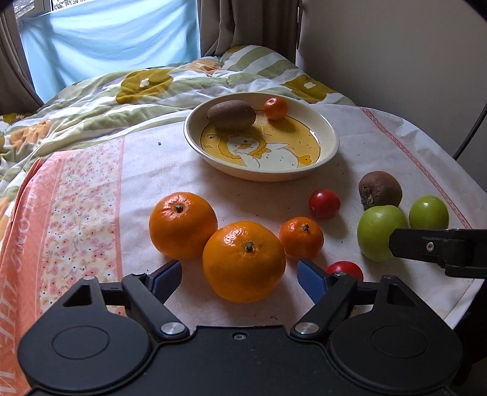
Is it the flowered quilt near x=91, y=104 or the small mandarin that's farther from the camera? Answer: flowered quilt
What's the camera depth reading for the cream duck-print plate? Use centimeters. Digits only. Answer: 27.4
What is the depth value of the kiwi? Use centimeters. Digits only. Answer: 28.1
What does the kiwi measure lengthwise? Use centimeters. Digits only. Answer: 6.7
